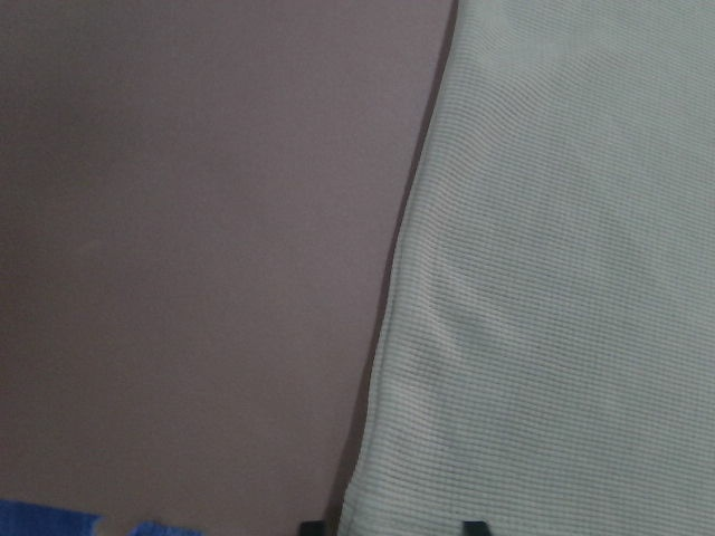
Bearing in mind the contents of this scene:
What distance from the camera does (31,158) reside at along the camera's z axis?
0.521ft

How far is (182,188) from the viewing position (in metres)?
0.167

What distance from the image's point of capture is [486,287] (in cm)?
18.3

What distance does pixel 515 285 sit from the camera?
186 mm

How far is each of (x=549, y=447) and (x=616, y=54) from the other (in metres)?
0.162

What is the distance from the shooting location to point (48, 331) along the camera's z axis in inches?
5.93

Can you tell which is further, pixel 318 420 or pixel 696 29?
pixel 696 29

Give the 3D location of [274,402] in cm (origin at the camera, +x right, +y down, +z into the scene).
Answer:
(-2.6, 4.1, 16.1)

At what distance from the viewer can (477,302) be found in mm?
181

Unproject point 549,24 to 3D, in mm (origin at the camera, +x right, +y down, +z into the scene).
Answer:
(79, -102, 213)

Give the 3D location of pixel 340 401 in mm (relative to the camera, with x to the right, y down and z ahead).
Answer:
(-6, 42, 166)

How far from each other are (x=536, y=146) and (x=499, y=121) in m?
0.018

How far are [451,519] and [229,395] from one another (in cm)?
8.0

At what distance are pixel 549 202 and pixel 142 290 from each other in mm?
146

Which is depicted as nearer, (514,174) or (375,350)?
(375,350)

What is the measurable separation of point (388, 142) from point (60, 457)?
0.468 feet

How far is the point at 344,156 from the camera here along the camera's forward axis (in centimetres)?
18.2

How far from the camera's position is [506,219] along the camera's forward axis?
0.191 meters

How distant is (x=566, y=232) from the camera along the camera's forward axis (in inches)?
7.67

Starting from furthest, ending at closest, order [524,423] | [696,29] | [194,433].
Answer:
1. [696,29]
2. [524,423]
3. [194,433]

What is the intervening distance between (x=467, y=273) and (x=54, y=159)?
0.456ft

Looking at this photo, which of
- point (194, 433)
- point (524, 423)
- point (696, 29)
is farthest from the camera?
point (696, 29)
